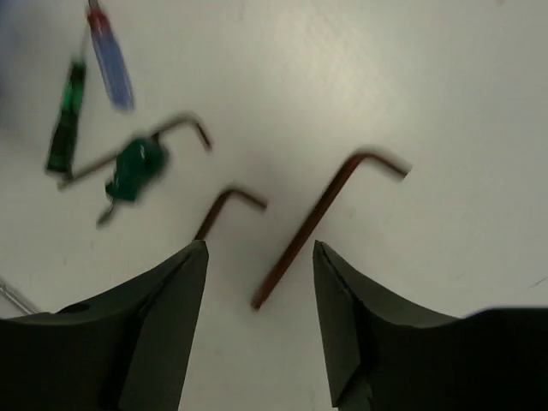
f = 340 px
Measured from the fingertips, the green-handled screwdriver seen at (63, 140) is 0.23 meters away.
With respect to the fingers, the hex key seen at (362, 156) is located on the right.
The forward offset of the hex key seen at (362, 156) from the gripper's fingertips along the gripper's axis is 0.13 meters.
